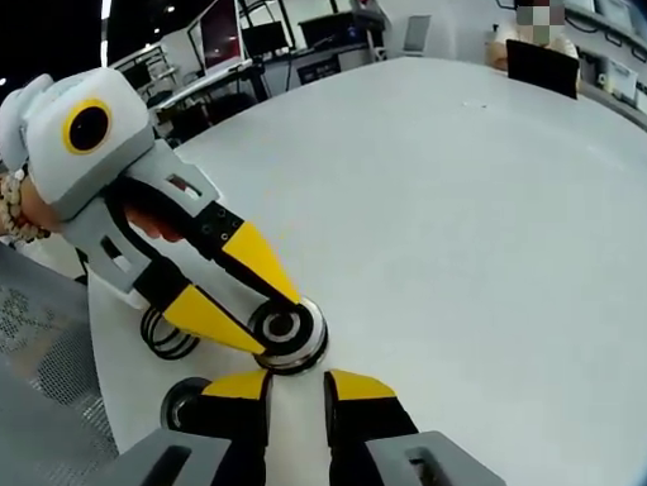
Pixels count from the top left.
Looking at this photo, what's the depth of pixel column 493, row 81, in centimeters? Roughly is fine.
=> 48 cm, roughly.
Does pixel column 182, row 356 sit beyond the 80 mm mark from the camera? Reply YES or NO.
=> YES
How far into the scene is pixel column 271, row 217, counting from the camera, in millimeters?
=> The depth is 227 mm.
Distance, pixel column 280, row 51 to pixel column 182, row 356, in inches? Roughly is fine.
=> I'd say 117 in.
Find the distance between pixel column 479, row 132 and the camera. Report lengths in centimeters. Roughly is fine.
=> Close to 28 cm.
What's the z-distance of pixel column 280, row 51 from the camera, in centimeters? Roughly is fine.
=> About 224 cm.
